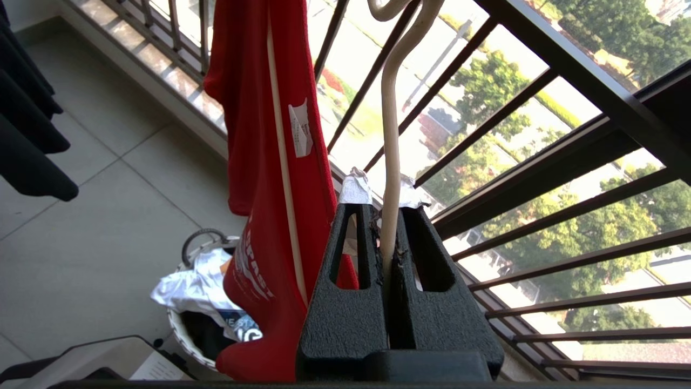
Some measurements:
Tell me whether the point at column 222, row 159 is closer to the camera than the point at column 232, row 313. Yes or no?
no
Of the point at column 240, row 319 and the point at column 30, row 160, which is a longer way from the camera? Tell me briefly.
The point at column 240, row 319 is further away.
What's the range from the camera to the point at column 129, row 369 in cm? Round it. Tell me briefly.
The depth is 85 centimetres.
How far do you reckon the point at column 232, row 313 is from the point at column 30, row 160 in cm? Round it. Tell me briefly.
Estimated: 54 centimetres.
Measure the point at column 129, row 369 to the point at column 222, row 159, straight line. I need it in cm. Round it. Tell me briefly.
Around 82 centimetres.
